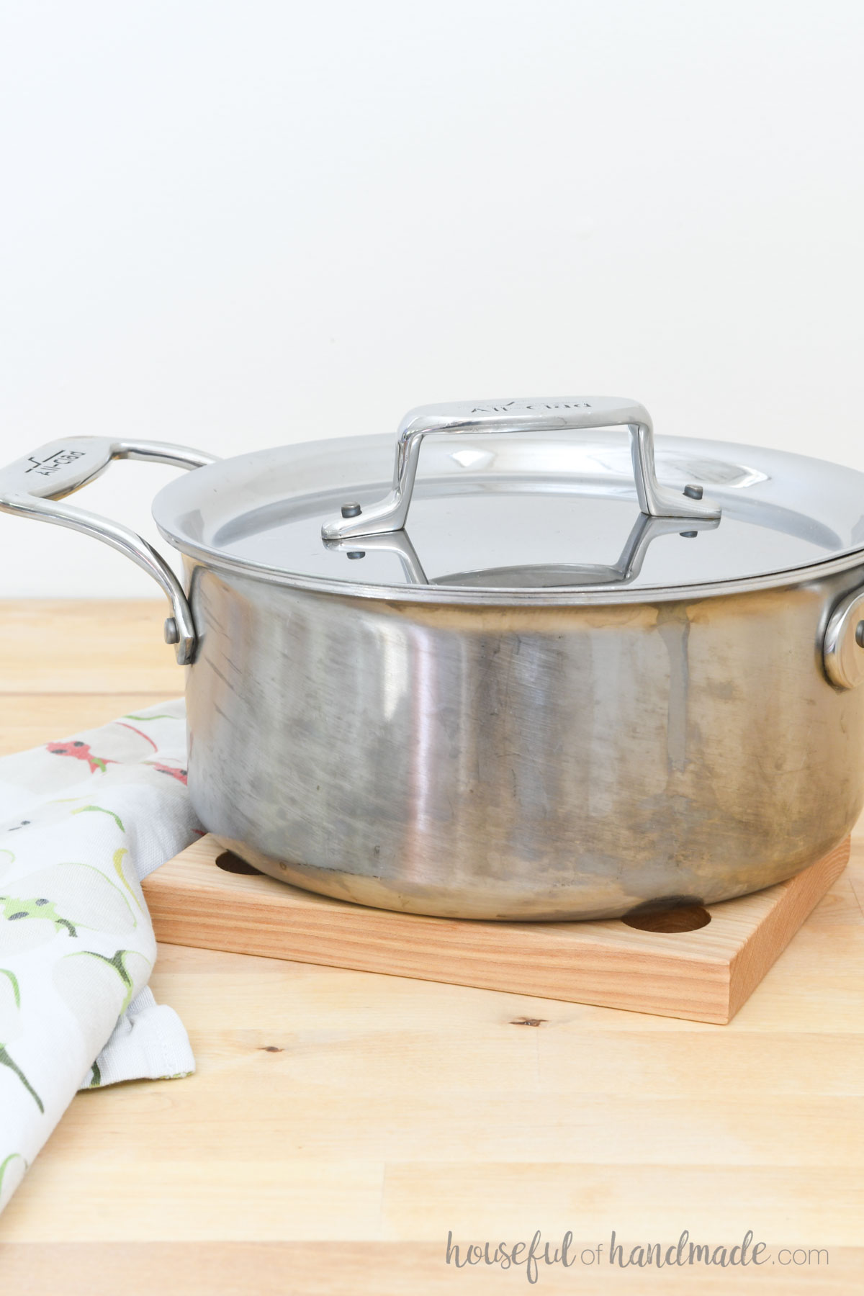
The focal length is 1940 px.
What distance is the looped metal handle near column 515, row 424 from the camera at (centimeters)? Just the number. 67.5
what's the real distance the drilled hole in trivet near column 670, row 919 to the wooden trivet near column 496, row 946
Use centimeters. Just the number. 6.4
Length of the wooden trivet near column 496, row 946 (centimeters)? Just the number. 21.7
